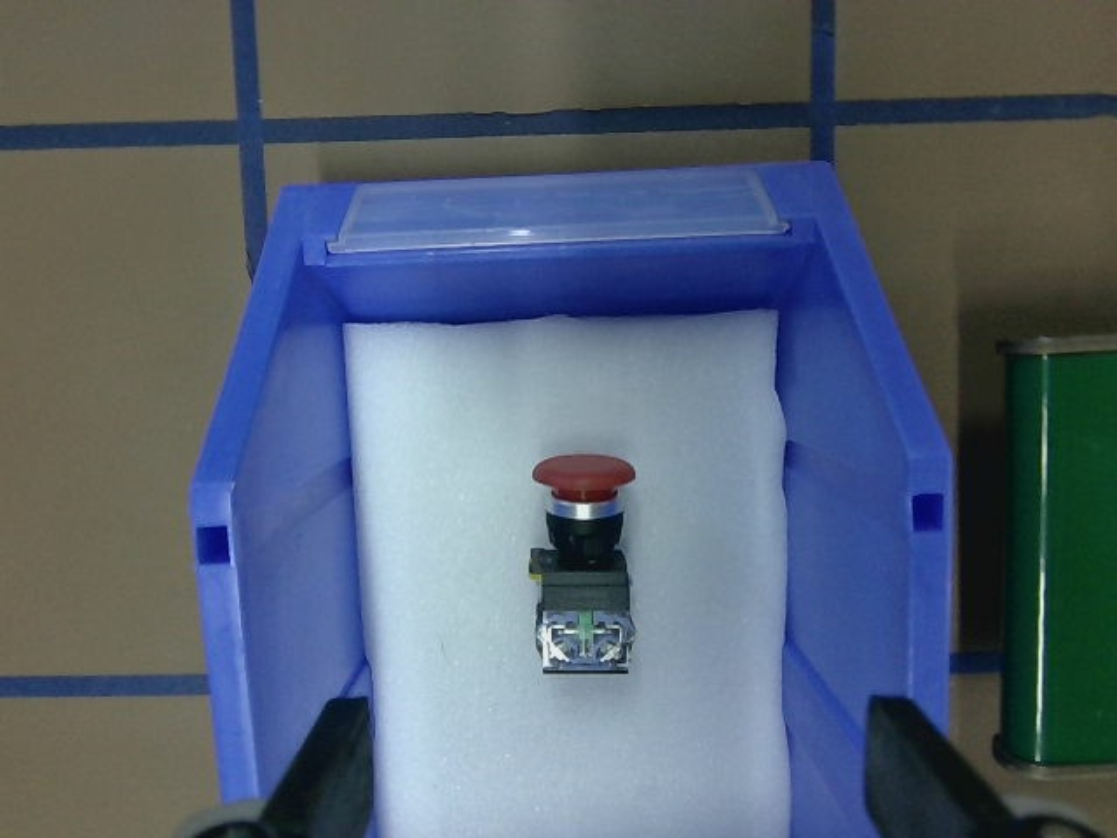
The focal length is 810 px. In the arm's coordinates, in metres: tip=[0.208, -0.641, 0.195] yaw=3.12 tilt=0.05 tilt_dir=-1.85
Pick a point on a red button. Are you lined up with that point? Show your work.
Red button: pixel (580, 479)
Where the gripper would land: (595, 554)
Offset right in the picture ≈ -0.006 m
Offset up in the picture ≈ 0.029 m
Picture right, in the arm's axes = (cos(yaw), sin(yaw)) = (cos(3.12), sin(3.12)) = (-1.000, 0.022)
Picture up, in the arm's axes = (-sin(yaw), cos(yaw)) = (-0.022, -1.000)
Move = offset right × picture right + offset up × picture up = -0.006 × (-1.000, 0.022) + 0.029 × (-0.022, -1.000) = (0.005, -0.029) m
Goal = tip + move = (0.208, -0.641) + (0.005, -0.029) = (0.213, -0.670) m
Length of the move = √(0.005² + (-0.029)²) = 0.029 m
Lined up (within 0.02 m)? 0.029 ≥ 0.02, so no
